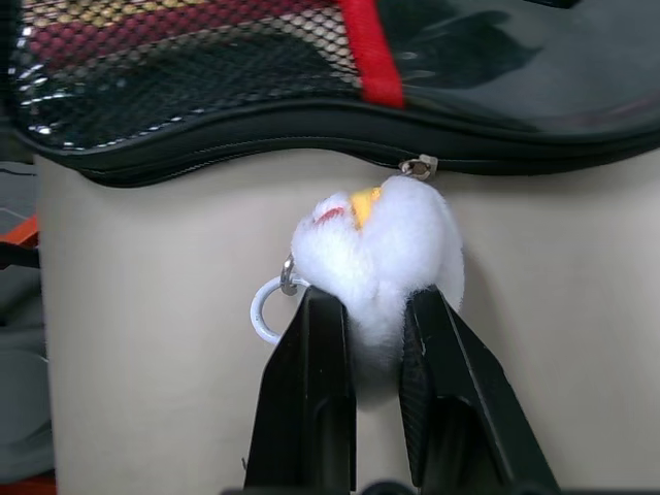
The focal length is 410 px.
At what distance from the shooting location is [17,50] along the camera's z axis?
0.131 metres

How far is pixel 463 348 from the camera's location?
0.220 feet

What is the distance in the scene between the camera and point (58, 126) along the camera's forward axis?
0.418 ft

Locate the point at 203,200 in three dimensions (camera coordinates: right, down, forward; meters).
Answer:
(-0.042, -0.016, 0.141)

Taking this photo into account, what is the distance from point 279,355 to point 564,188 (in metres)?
0.117

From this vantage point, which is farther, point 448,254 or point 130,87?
point 130,87

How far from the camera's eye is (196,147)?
0.434ft

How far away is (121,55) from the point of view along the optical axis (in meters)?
0.131

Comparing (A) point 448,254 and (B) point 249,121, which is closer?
(A) point 448,254

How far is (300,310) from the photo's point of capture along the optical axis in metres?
0.076

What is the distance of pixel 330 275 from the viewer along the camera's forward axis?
0.259 ft

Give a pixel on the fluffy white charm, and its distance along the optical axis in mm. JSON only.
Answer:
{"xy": [375, 239], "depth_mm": 80}

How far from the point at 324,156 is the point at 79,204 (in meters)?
0.088

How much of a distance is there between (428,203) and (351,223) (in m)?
0.017

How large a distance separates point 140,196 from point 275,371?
103 mm

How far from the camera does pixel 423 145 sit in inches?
5.12

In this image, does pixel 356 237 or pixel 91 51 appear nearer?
pixel 356 237

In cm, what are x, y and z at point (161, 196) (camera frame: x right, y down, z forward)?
(-5.8, -1.8, 14.3)
